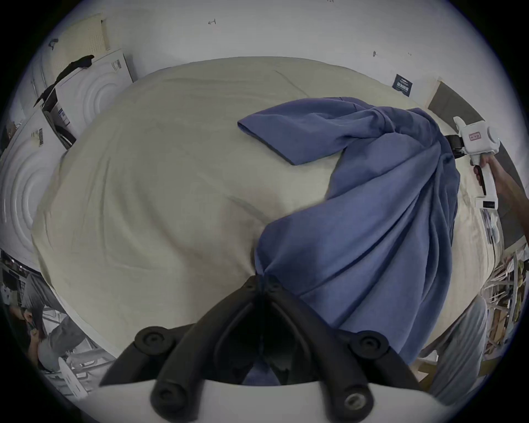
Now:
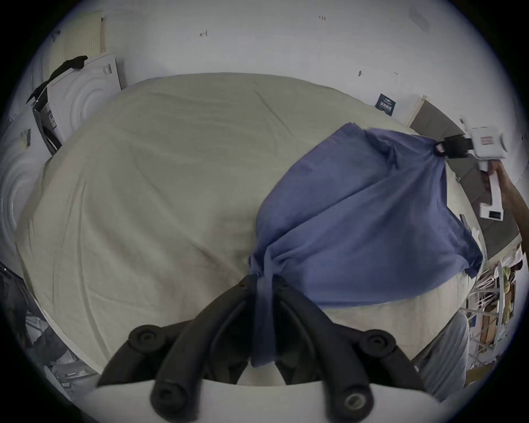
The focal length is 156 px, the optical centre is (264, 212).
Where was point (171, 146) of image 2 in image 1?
[200, 117]
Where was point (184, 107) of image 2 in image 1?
[206, 87]
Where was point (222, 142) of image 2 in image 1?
[253, 112]
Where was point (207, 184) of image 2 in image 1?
[245, 147]
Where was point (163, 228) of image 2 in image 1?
[201, 189]
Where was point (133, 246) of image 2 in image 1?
[166, 209]
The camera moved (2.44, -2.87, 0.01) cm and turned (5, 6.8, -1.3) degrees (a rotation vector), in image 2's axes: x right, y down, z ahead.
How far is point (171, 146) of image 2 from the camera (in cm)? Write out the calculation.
Match in image 1: (200, 117)
Lens distortion: too large to triangulate
Depth by eye ≈ 20.0 cm
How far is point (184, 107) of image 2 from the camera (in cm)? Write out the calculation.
Match in image 1: (206, 87)
Lens distortion: too large to triangulate
Depth by eye ≈ 27.7 cm
